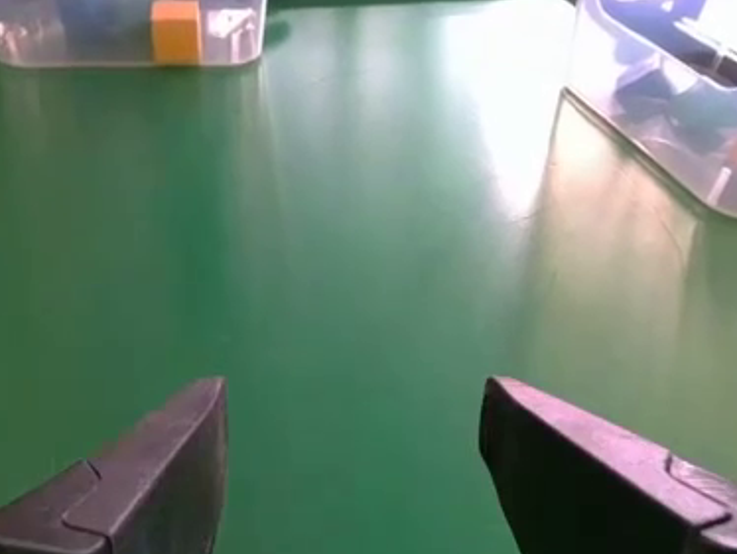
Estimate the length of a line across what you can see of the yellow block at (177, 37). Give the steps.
Physical size ≈ 4.0 cm
Edge pixels: (177, 0), (177, 64)
Size in pixels = 64 - 0 = 64 px
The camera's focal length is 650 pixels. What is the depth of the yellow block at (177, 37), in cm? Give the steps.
Distance = focal length · physical size / size in pixels = 650 · 4.0 / 64 = 40.6 cm
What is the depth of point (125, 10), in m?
0.419
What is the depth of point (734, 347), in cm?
27.3
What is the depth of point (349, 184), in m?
0.351
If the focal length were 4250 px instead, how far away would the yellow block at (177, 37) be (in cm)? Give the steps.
Distance = focal length · physical size / size in pixels = 4250 · 4.0 / 64 = 265.6 cm
